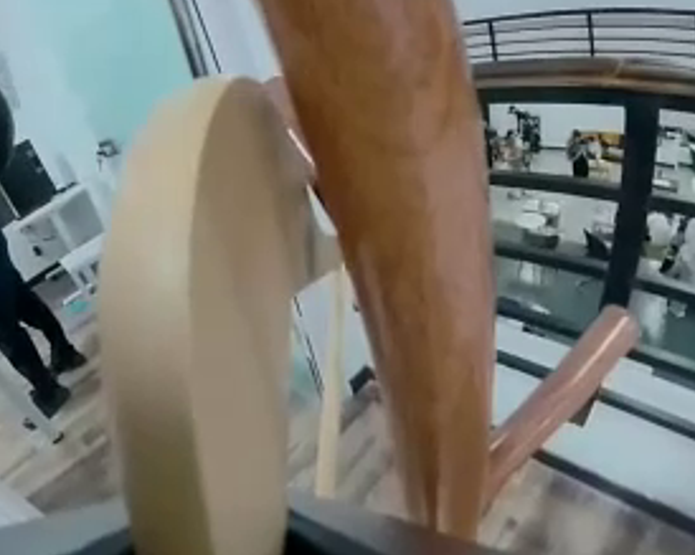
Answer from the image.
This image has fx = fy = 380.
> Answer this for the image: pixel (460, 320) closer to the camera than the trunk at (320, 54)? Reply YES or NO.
NO.
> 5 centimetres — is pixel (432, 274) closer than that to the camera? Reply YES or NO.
NO.
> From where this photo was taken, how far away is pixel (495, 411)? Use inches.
46.2 inches.
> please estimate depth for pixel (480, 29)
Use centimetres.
566.1 centimetres.
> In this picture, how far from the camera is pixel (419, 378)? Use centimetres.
9.2 centimetres.
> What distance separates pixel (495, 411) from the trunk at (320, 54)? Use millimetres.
1291 millimetres.
